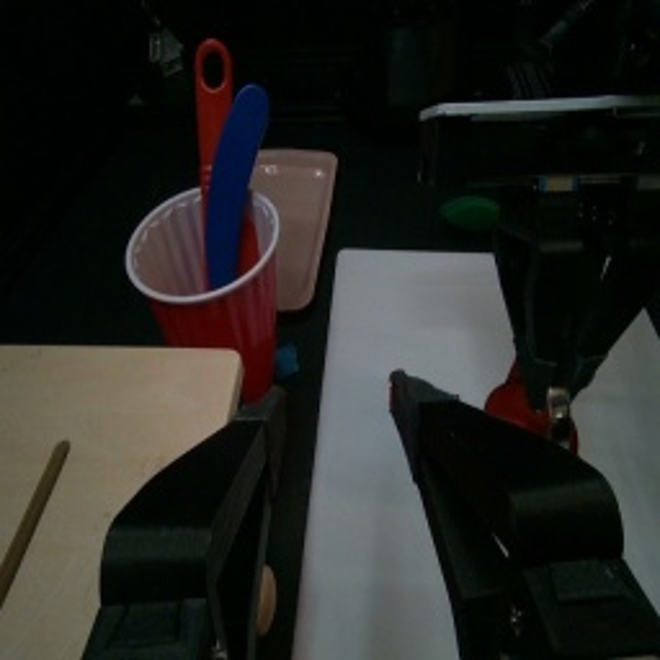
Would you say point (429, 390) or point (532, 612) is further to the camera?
point (429, 390)

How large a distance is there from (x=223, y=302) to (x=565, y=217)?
0.561 ft

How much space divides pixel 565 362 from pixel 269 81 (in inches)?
22.75

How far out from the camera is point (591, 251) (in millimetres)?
175

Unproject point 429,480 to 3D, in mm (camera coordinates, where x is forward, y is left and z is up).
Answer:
(120, -30, -33)

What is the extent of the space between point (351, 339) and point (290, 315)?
0.193ft

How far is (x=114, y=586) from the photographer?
6.9 centimetres

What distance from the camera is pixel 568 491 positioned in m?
0.073

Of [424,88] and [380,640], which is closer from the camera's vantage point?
[380,640]

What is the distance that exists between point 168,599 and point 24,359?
18.9 cm

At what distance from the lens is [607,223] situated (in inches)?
6.81

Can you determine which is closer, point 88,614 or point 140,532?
point 140,532

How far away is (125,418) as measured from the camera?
0.181 m

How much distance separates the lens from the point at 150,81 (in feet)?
2.146

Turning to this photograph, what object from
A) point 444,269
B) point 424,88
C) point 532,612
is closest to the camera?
point 532,612

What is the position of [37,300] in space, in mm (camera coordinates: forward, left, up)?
(397, 291, 23)

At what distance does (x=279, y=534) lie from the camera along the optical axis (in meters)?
0.253

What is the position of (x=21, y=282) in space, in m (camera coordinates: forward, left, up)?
(0.415, 0.321, 0.038)

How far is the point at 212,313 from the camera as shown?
0.228 m

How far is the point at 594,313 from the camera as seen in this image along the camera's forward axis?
182 mm

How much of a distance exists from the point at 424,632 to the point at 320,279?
234mm

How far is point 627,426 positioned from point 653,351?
64 mm

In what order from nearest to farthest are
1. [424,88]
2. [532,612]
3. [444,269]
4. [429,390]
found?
[532,612] → [429,390] → [444,269] → [424,88]
